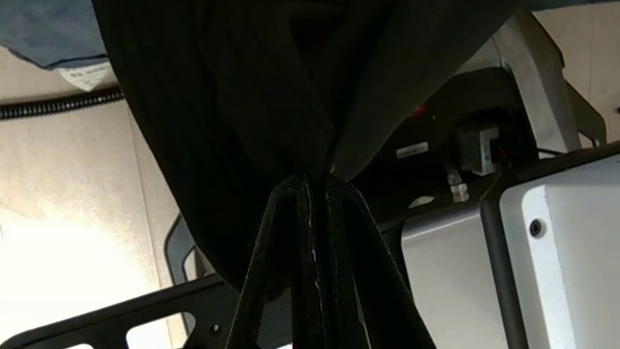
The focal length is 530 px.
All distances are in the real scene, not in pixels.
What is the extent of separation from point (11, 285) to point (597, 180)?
0.720 m

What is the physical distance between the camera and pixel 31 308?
70.8cm

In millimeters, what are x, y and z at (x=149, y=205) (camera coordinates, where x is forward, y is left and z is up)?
(746, 232, -44)

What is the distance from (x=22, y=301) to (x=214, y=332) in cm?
58.9

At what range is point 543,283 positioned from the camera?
29.2 cm

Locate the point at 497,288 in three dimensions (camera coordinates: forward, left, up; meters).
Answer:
(0.295, -0.102, -0.063)

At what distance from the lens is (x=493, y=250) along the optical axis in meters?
0.294

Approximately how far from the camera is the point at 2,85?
26.64 inches

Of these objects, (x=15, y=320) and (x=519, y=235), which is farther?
(x=15, y=320)

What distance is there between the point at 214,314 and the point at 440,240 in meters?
0.122

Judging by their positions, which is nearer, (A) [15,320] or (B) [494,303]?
(B) [494,303]

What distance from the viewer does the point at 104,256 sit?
732mm

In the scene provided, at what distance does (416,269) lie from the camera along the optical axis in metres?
0.274

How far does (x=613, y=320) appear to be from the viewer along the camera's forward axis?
0.278m

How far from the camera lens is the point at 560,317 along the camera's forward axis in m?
0.296

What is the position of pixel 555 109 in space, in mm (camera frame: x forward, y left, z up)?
(659, -289, 76)

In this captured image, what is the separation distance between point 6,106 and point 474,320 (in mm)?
652

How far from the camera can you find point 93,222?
725 millimetres

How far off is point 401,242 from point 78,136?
1.898 feet

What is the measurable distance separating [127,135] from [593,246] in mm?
613
